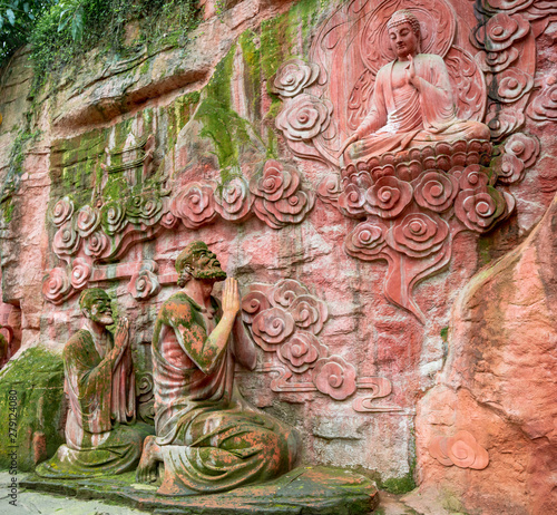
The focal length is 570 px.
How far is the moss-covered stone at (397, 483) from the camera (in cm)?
482.2
